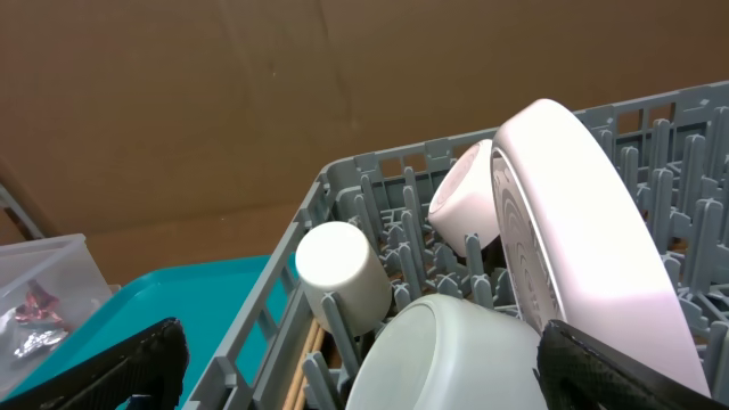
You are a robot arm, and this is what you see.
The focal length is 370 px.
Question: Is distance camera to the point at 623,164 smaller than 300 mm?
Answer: No

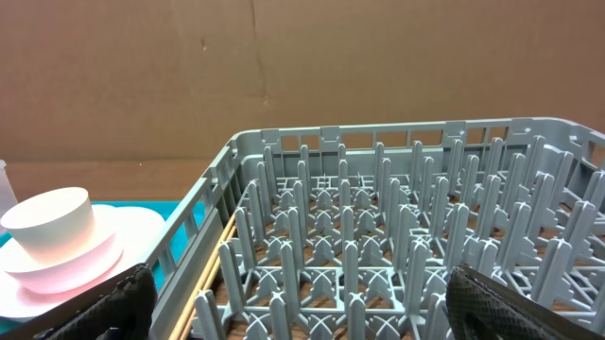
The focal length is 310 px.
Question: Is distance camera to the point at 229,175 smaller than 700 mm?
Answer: Yes

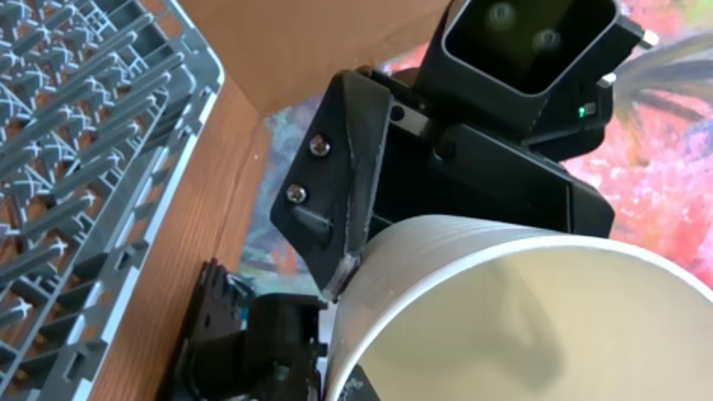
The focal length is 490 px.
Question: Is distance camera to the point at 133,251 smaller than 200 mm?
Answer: No

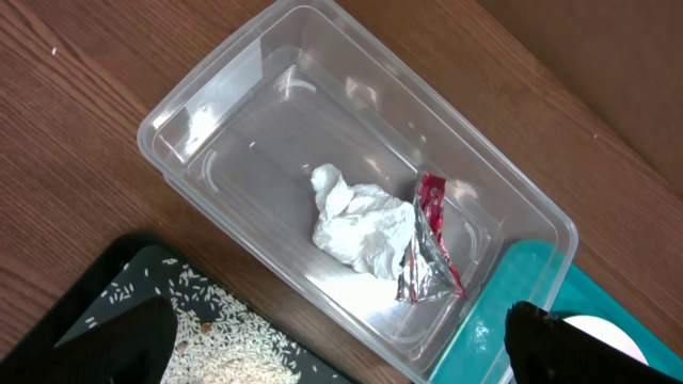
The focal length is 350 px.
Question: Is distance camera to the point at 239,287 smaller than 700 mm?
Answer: Yes

